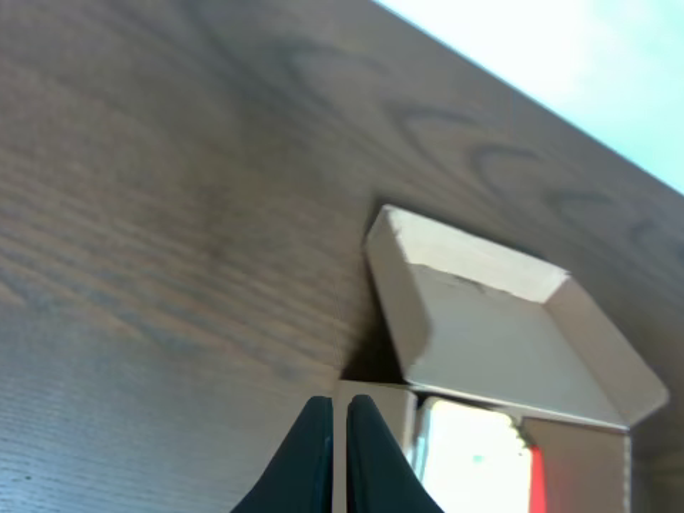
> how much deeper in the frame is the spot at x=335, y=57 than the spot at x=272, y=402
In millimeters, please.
76 mm
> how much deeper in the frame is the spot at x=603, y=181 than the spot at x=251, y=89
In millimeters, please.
170 mm
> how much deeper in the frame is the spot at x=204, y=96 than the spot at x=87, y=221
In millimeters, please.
49 mm
